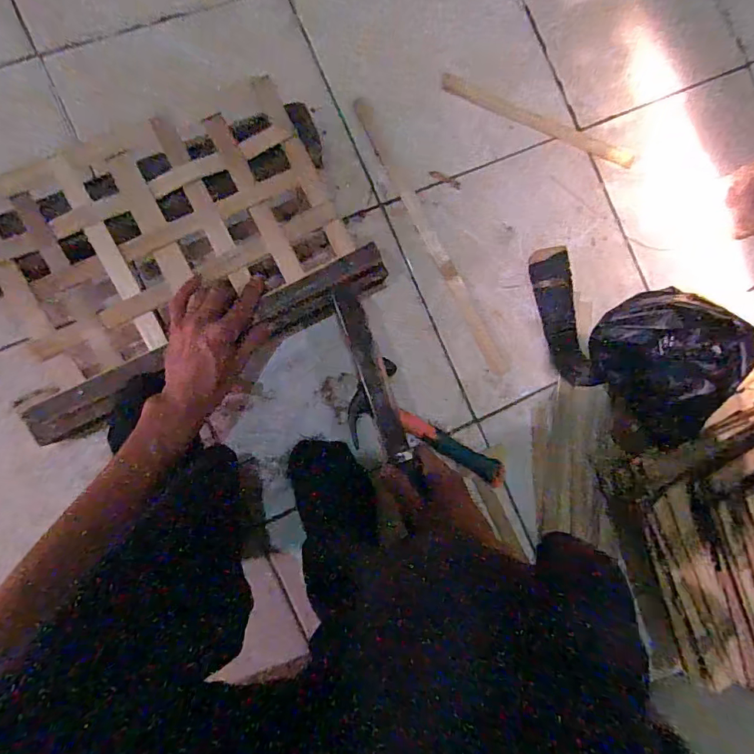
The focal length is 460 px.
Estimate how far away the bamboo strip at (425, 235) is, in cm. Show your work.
Edges: (355, 100), (501, 375)
Real span ≈ 39.8 cm
Apparent span = √((501 - 355)² + (375 - 100)²) = 311 px
Distance = focal length × real span / apparent span = 460 × 39.8 / 311 = 58.9 cm
